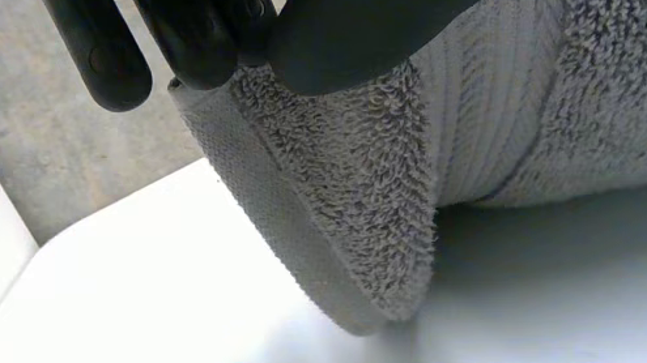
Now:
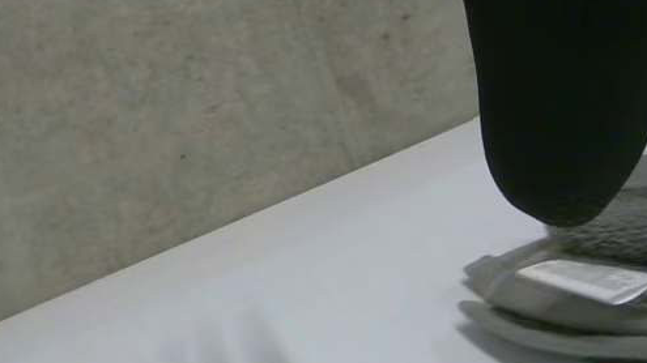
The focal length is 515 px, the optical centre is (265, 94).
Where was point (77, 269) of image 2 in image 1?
[174, 153]
